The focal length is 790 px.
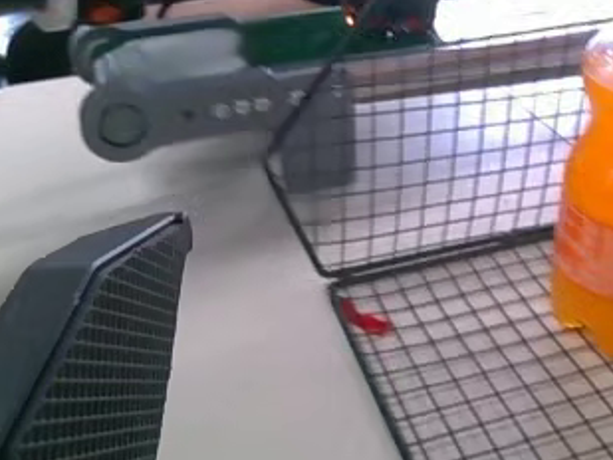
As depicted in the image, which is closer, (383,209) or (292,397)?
(292,397)

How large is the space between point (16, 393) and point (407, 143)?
1.392 ft

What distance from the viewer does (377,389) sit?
0.307m

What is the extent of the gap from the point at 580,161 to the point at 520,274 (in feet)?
0.301

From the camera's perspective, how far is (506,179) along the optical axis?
0.438m

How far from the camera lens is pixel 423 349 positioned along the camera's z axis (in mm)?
330

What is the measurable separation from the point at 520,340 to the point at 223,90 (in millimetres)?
189

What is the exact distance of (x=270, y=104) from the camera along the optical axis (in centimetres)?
40.9

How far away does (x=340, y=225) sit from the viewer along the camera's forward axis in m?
0.413

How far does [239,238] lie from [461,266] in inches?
4.51

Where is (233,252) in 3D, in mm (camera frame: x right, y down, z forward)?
(-36, 11, 399)

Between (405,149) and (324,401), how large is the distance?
0.674 ft

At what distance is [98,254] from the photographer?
0.080 meters

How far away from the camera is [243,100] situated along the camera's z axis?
15.85 inches

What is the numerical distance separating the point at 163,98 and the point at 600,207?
215 mm

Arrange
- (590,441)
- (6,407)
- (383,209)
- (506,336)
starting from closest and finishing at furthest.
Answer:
1. (6,407)
2. (590,441)
3. (506,336)
4. (383,209)

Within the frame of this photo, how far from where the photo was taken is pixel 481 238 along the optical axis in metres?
0.387

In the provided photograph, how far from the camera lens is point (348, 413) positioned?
30.2cm

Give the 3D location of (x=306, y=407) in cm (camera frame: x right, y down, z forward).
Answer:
(0.1, 6.8, 30.7)

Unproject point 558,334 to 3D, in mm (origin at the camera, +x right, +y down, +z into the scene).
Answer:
(109, 45, 331)

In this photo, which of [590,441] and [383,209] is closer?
[590,441]

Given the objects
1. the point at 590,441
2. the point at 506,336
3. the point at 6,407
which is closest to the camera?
the point at 6,407

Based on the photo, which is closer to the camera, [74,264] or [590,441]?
[74,264]
